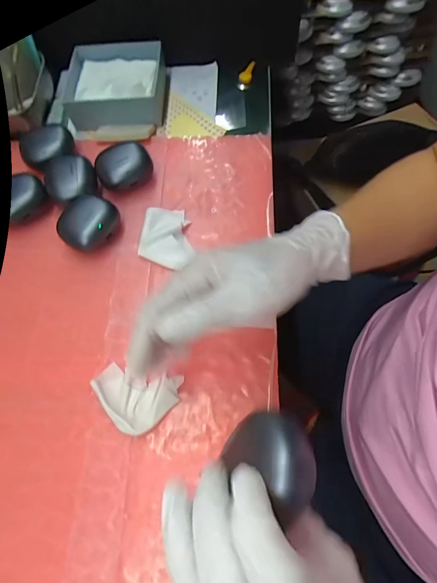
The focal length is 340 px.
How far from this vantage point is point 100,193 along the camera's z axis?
35.7cm

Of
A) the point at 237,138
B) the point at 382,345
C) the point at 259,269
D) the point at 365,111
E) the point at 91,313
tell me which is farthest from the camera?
the point at 365,111

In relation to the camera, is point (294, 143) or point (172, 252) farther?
point (294, 143)

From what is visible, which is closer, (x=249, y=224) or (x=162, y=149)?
(x=249, y=224)

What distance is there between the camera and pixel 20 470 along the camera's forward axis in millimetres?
272

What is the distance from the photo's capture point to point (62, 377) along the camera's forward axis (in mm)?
297

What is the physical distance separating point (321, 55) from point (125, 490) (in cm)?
115.4

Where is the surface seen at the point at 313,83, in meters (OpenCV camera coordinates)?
(0.289, -0.631, 1.041)

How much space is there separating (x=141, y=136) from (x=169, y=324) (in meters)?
0.292

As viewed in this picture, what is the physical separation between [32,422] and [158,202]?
235mm

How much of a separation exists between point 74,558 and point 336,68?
1.225m

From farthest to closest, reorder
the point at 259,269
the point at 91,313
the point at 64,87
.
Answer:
the point at 64,87 → the point at 91,313 → the point at 259,269

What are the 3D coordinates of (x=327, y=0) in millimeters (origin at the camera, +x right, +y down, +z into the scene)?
(278, -740, 872)

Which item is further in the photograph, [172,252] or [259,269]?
[172,252]

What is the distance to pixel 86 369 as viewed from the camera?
0.298 m

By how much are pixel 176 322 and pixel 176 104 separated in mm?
348

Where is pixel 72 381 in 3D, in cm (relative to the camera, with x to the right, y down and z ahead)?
(-12.5, 7.7, 29.4)

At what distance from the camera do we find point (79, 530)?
9.88 inches

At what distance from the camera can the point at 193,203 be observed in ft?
1.189

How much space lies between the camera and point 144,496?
0.259 metres

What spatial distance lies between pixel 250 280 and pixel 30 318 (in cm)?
23.0

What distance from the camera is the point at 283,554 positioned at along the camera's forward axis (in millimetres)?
121

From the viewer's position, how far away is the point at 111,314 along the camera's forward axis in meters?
0.320
